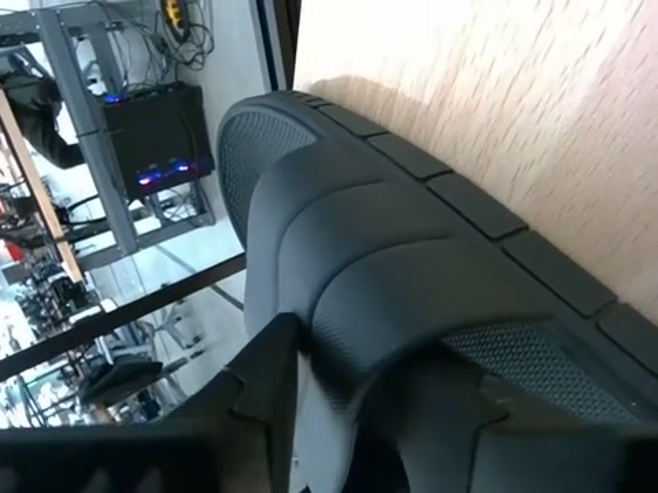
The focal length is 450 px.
Question: Give me the depth of point (8, 97). Use metres.
Answer: Approximately 1.90 meters.

Question: Of point (616, 111) and point (84, 203), which one is farther from the camera?
Answer: Point (84, 203) is farther.

Question: Find the distance between point (135, 33) and the camera. Use metres.
Answer: Looks like 2.18 meters.

Question: How far away does point (283, 308) sit from the point where this was shot? Use metres.
Answer: Roughly 0.11 meters from the viewpoint.

